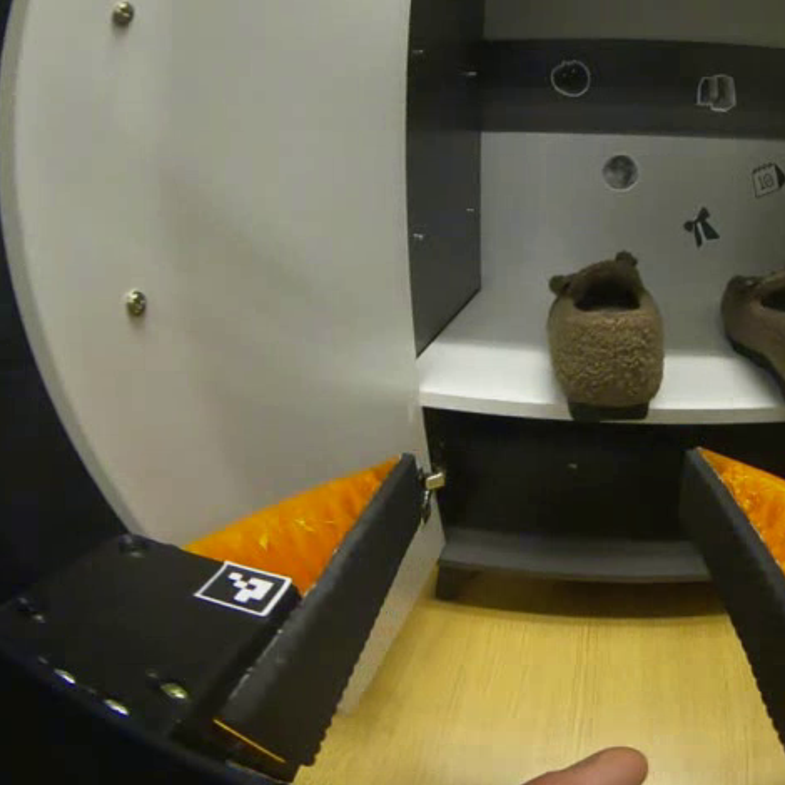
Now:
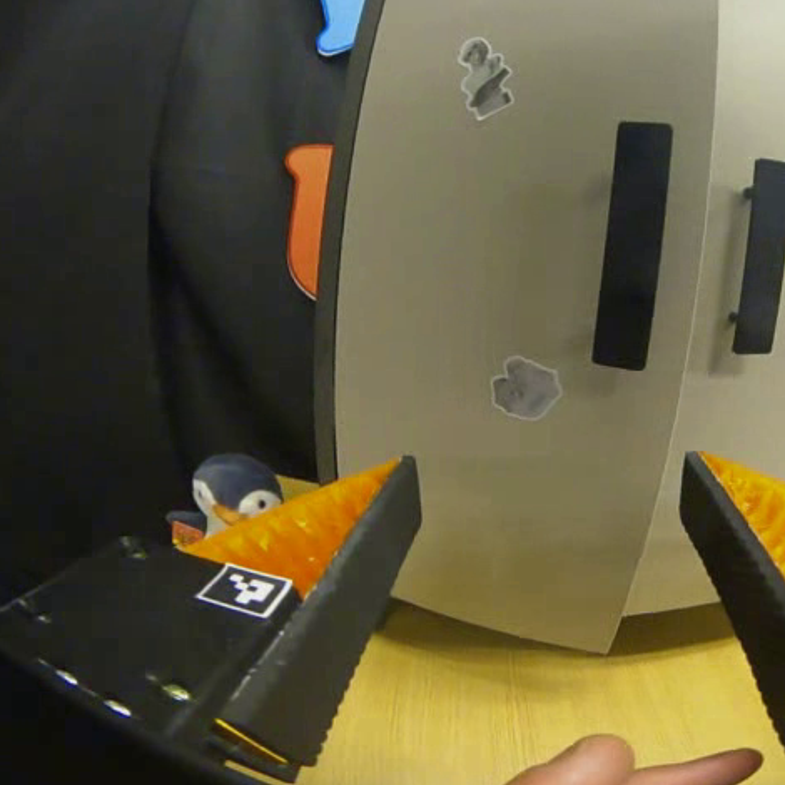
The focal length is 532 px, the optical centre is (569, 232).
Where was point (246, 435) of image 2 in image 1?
hidden
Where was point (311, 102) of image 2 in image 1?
hidden
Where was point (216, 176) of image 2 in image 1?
hidden
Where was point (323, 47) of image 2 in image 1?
out of view
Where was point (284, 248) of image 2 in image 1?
hidden
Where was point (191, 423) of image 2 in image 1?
hidden
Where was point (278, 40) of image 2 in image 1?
out of view
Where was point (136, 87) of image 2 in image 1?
hidden
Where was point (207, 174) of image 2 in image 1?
hidden
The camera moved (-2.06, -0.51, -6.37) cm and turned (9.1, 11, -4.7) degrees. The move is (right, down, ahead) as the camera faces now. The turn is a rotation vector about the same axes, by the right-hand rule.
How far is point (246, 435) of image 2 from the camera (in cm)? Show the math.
Match in image 1: hidden, so can't triangulate
Estimated depth ≈ 84.3 cm
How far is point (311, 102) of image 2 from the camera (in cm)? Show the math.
Match in image 1: hidden, so can't triangulate
Estimated depth ≈ 83.4 cm
